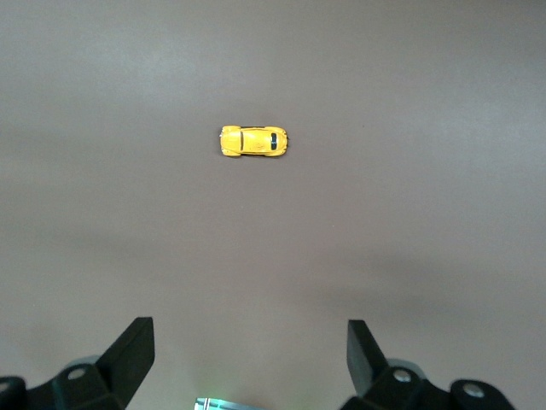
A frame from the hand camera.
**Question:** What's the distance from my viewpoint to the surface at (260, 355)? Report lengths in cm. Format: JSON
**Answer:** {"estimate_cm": 61.6}

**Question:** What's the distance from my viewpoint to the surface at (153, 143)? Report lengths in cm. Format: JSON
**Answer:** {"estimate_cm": 55.4}

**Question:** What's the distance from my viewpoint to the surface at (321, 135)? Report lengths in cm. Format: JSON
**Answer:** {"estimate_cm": 54.0}

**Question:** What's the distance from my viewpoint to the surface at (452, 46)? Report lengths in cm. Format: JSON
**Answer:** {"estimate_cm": 50.7}

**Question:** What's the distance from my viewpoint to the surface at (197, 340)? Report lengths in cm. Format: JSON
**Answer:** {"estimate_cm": 61.6}

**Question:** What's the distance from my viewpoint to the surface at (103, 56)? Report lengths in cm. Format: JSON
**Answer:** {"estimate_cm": 53.2}

